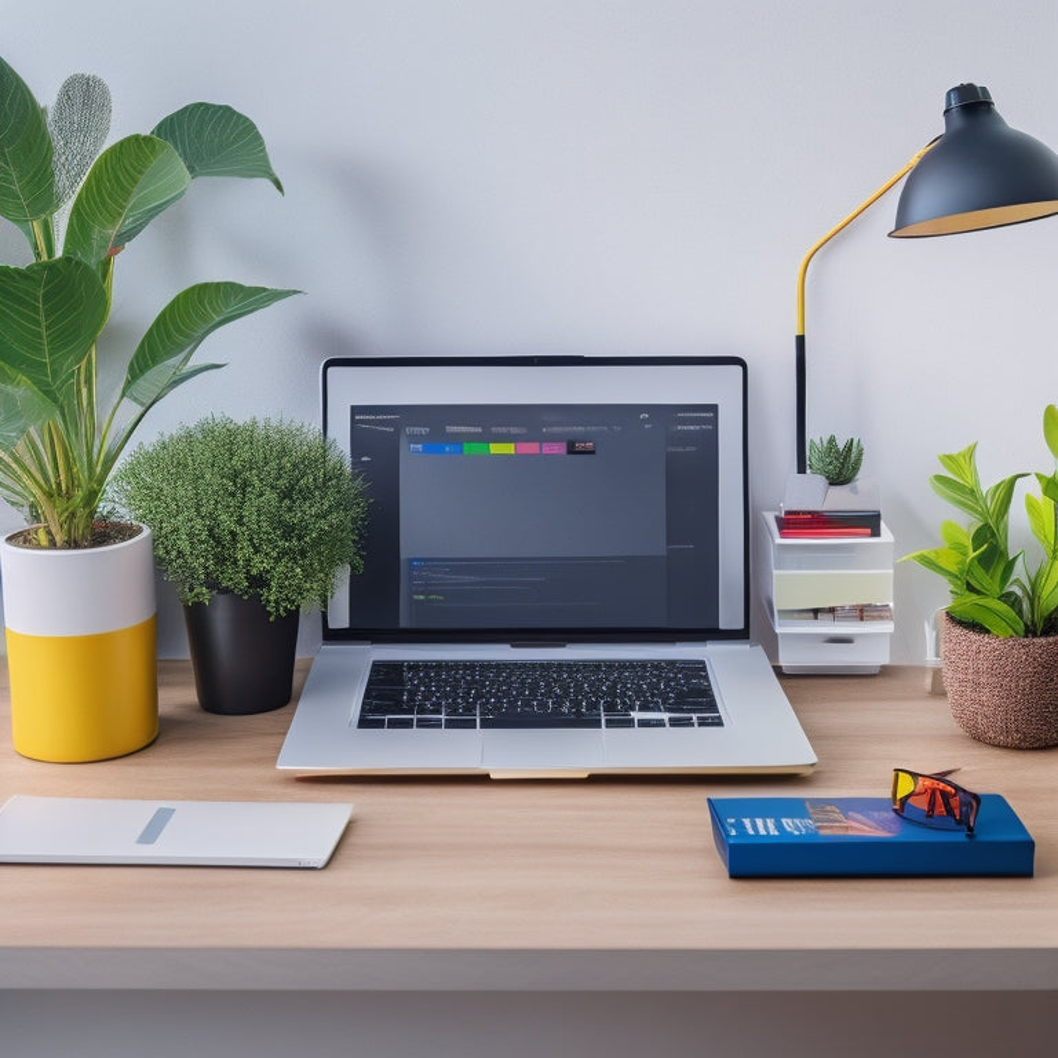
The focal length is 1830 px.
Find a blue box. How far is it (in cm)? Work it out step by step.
Position in the image: (863, 841)
Edge pixels: (714, 835), (1033, 846)
Apparent span = √((1033 - 714)² + (846 - 835)²) = 319 px
True span ≈ 21.2 cm
Distance = focal length · true span / apparent span = 1830 · 21.2 / 319 = 121.6 cm
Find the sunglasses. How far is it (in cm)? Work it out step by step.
Position in the image: (934, 801)
Edge pixels: (893, 784), (976, 816)
Apparent span = √((976 - 893)² + (816 - 784)²) = 89 px
True span ≈ 6.0 cm
Distance = focal length · true span / apparent span = 1830 · 6.0 / 89 = 123.4 cm
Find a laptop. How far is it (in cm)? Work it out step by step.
Position in the image: (546, 576)
Edge pixels: (347, 576), (748, 580)
Apparent span = √((748 - 347)² + (580 - 576)²) = 401 px
True span ≈ 34.4 cm
Distance = focal length · true span / apparent span = 1830 · 34.4 / 401 = 157.0 cm
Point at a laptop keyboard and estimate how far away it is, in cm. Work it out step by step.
Position in the image: (539, 696)
Edge pixels: (365, 696), (712, 696)
Apparent span = 712 - 365 = 347 px
True span ≈ 27.6 cm
Distance = focal length · true span / apparent span = 1830 · 27.6 / 347 = 145.6 cm
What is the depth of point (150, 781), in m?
1.358
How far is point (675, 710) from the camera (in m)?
1.429
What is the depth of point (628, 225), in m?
1.585
